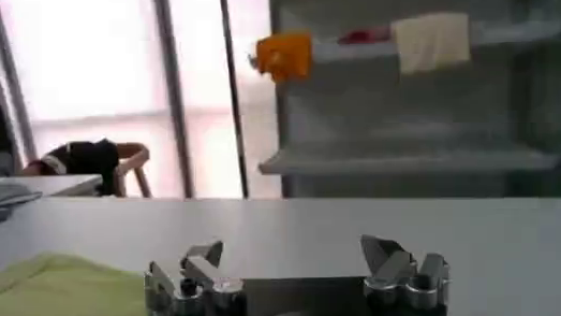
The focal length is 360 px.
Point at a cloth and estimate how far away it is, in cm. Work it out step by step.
Position in the image: (429, 36)
Edges: (427, 15), (438, 68)
Size in pixels = √((438 - 427)² + (68 - 15)²) = 54 px
Real size ≈ 15.1 cm
Depth = focal length · real size / size in pixels = 360 · 15.1 / 54 = 100.7 cm
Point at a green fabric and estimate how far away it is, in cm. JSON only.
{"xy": [60, 305], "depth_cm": 38.2}
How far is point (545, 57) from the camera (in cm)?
109.0
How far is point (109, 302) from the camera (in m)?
0.384
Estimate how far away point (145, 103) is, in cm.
207.0
